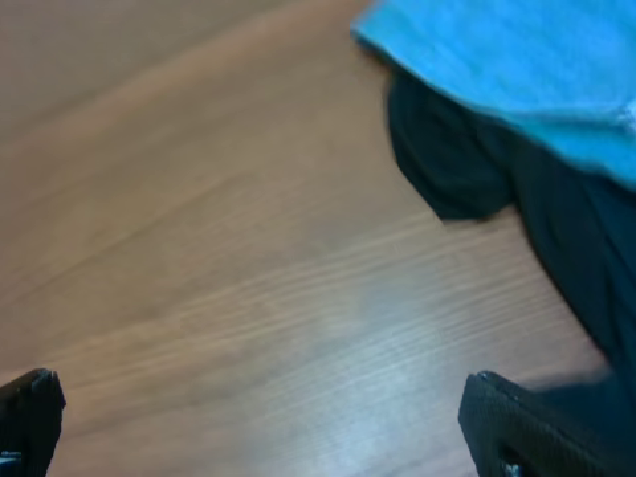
Aiming the tool tip at the denim seen at x=546, y=64 without moving forward requires 0.22 m to the right and 0.06 m up.
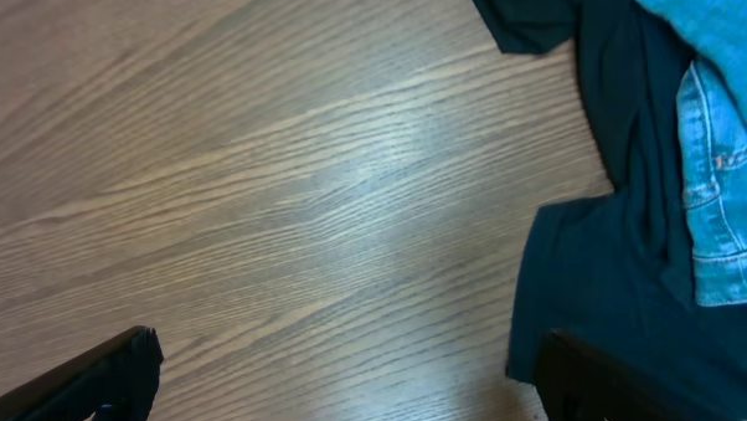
Aiming the tool tip at the denim seen at x=712, y=131 without moving forward requires 0.23 m to the right and 0.01 m up.
